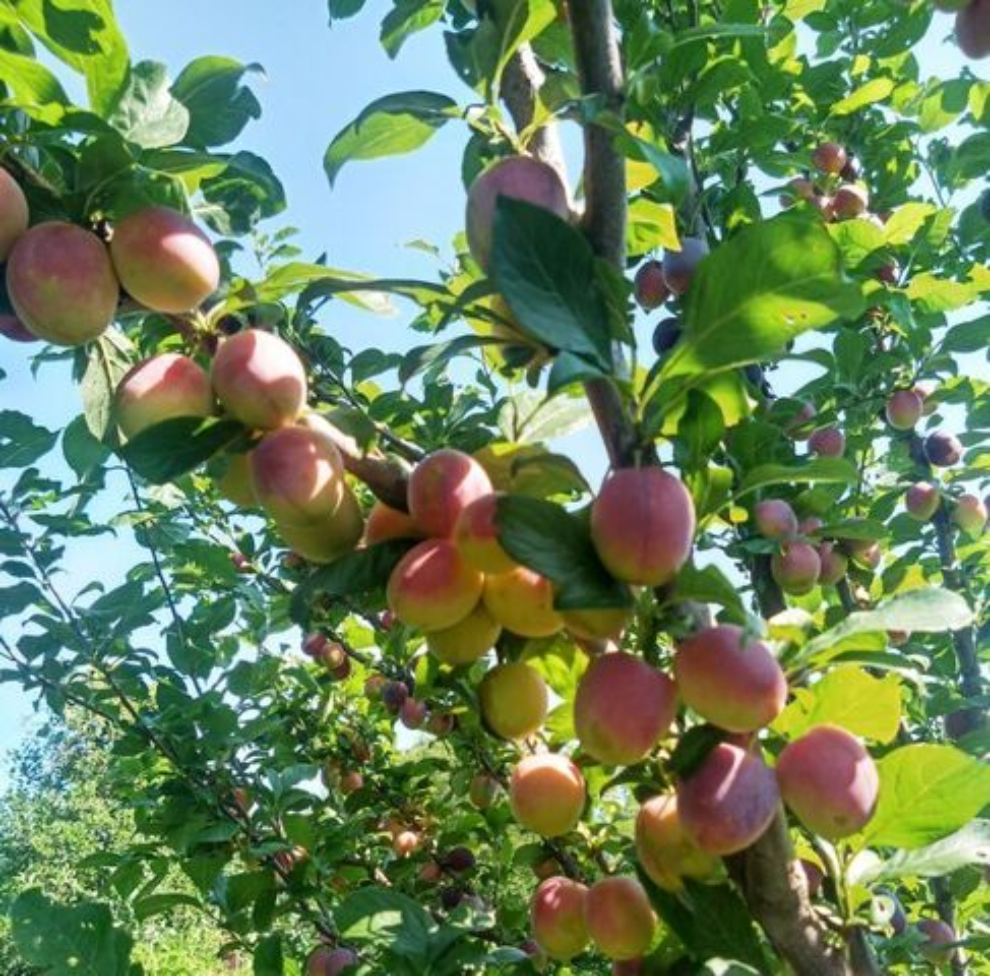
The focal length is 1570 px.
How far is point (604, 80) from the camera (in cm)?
56.1
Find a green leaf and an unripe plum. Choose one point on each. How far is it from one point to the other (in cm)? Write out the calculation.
Green leaf: pixel (761, 295), depth ~ 53.3 cm
Unripe plum: pixel (62, 283), depth ~ 53.7 cm
Gap across the image ~ 23.9 cm
Depth gap = 53.7 - 53.3 = 0.4 cm
Straight-line distance = sqrt(gap across the image**2 + depth gap**2) = sqrt(23.9**2 + 0.4**2) = 23.9 cm
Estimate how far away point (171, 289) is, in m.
0.549
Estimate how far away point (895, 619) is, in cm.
55.4
